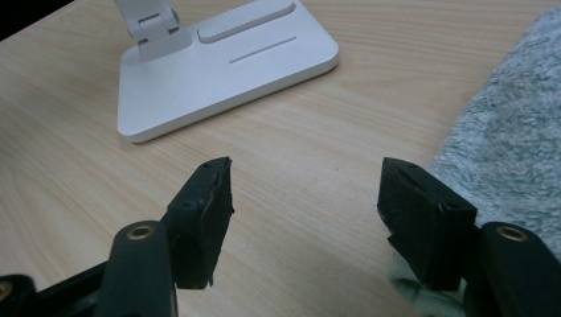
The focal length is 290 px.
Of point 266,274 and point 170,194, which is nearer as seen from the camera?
point 266,274

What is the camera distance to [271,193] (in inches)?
6.21

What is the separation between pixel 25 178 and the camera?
210 mm

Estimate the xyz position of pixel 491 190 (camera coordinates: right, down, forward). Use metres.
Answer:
(0.073, 0.011, 0.099)

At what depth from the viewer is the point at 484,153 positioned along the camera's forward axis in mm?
109

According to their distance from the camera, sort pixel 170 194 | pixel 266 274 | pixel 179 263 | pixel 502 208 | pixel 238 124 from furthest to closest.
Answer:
pixel 238 124
pixel 170 194
pixel 266 274
pixel 502 208
pixel 179 263

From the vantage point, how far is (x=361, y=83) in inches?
7.77

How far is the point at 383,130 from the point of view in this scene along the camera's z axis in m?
0.168

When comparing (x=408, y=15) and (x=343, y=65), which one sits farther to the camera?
(x=408, y=15)

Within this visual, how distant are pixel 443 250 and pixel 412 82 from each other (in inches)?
5.87

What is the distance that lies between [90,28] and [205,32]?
227 mm

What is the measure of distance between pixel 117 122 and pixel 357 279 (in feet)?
0.697

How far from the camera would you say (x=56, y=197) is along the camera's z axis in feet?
0.627

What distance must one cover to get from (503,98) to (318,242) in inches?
3.87

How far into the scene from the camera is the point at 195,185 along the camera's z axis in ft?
0.264

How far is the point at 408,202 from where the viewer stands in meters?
0.078

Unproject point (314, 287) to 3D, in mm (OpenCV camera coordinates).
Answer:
(15, 56, 124)

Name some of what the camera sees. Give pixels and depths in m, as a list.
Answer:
- fuzzy cloth [508,152]: 0.098 m
